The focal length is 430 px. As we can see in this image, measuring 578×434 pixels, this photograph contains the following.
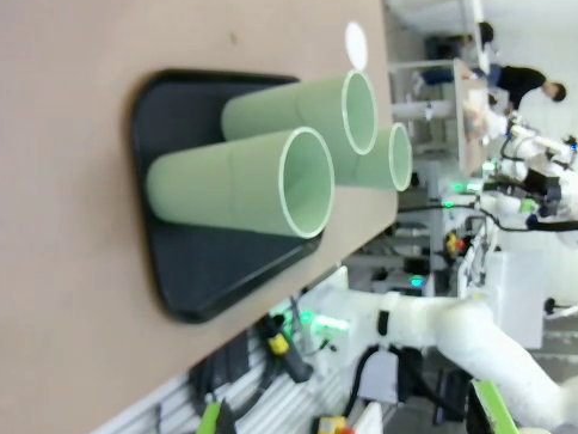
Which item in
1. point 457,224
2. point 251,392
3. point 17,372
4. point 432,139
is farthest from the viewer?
point 432,139

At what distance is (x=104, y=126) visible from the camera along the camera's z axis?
357 millimetres

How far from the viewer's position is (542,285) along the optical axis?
7.159ft

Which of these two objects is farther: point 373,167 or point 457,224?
point 457,224

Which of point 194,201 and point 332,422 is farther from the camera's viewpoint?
point 332,422

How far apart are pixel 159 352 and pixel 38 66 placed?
290mm

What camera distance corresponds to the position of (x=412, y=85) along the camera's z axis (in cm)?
361.0

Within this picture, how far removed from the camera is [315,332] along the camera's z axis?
93.1cm

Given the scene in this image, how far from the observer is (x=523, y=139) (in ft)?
6.138

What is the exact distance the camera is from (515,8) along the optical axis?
3.256 m

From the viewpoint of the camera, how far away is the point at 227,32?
0.491 metres

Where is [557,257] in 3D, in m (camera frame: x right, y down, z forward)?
(3.033, 0.432, 4.274)

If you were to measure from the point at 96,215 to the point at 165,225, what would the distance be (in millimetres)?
81

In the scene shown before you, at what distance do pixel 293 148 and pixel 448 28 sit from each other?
3903 mm

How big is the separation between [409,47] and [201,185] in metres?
3.807

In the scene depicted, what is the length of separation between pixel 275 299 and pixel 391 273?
246.1cm

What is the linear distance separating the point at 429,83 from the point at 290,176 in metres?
3.824

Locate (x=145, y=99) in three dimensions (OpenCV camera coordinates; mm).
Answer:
(-138, -112, 392)

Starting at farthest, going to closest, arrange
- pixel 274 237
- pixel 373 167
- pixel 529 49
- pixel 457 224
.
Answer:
pixel 529 49, pixel 457 224, pixel 274 237, pixel 373 167

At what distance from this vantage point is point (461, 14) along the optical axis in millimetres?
3228

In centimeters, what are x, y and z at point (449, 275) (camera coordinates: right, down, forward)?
(90.9, 32.8, 233.8)

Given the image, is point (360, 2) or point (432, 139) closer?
point (360, 2)

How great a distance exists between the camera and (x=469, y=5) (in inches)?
118.91
